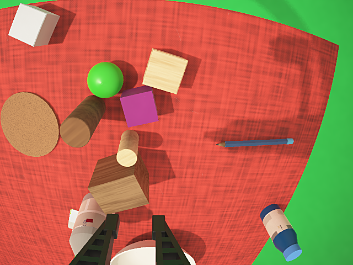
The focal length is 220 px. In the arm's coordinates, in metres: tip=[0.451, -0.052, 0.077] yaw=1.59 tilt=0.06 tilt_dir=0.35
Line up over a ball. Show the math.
Ball: pixel (104, 79)
Going straight down, the gripper lands at: (141, 125)
Error right in the picture ≈ -0.035 m
Error up in the picture ≈ 0.067 m
Picture right, in the arm's axes = (cos(yaw), sin(yaw)) = (cos(1.59), sin(1.59)) = (-0.019, 1.000)
Picture up, in the arm's axes = (-sin(yaw), cos(yaw)) = (-1.000, -0.019)
Move = error right × picture right + error up × picture up = -0.035 × (-0.019, 1.000) + 0.067 × (-1.000, -0.019) = (-0.066, -0.036) m
New position = tip + move = (0.451, -0.052) + (-0.066, -0.036) = (0.385, -0.088) m
Distance to move = √((-0.066)² + (-0.036)²) = 0.075 m
Lined up before moving (within 0.02 m)? 0.075 ≥ 0.02, so no
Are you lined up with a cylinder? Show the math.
Cylinder: pixel (128, 148)
Going straight down, the gripper lands at: (141, 125)
Error right in the picture ≈ -0.013 m
Error up in the picture ≈ -0.005 m
Picture right, in the arm's axes = (cos(yaw), sin(yaw)) = (cos(1.59), sin(1.59)) = (-0.019, 1.000)
Picture up, in the arm's axes = (-sin(yaw), cos(yaw)) = (-1.000, -0.019)
Move = error right × picture right + error up × picture up = -0.013 × (-0.019, 1.000) + (-0.005) × (-1.000, -0.019) = (0.005, -0.013) m
New position = tip + move = (0.451, -0.052) + (0.005, -0.013) = (0.456, -0.065) m
Distance to move = √(0.005² + (-0.013)²) = 0.014 m
Lined up (within 0.02 m)? 0.014 < 0.02, so yes
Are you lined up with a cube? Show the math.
Cube: pixel (164, 71)
Going straight down, the gripper lands at: (141, 125)
Error right in the picture ≈ 0.025 m
Error up in the picture ≈ 0.075 m
Picture right, in the arm's axes = (cos(yaw), sin(yaw)) = (cos(1.59), sin(1.59)) = (-0.019, 1.000)
Picture up, in the arm's axes = (-sin(yaw), cos(yaw)) = (-1.000, -0.019)
Move = error right × picture right + error up × picture up = 0.025 × (-0.019, 1.000) + 0.075 × (-1.000, -0.019) = (-0.075, 0.024) m
New position = tip + move = (0.451, -0.052) + (-0.075, 0.024) = (0.376, -0.028) m
Distance to move = √((-0.075)² + 0.024²) = 0.079 m
Lined up (within 0.02 m)? 0.079 ≥ 0.02, so no
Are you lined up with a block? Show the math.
Block: pixel (139, 106)
Going straight down, the gripper lands at: (141, 125)
Error right in the picture ≈ 0.000 m
Error up in the picture ≈ 0.037 m
Picture right, in the arm's axes = (cos(yaw), sin(yaw)) = (cos(1.59), sin(1.59)) = (-0.019, 1.000)
Picture up, in the arm's axes = (-sin(yaw), cos(yaw)) = (-1.000, -0.019)
Move = error right × picture right + error up × picture up = 0.000 × (-0.019, 1.000) + 0.037 × (-1.000, -0.019) = (-0.037, -0.001) m
New position = tip + move = (0.451, -0.052) + (-0.037, -0.001) = (0.414, -0.053) m
Distance to move = √((-0.037)² + (-0.001)²) = 0.037 m
Lined up (within 0.02 m)? 0.037 ≥ 0.02, so no
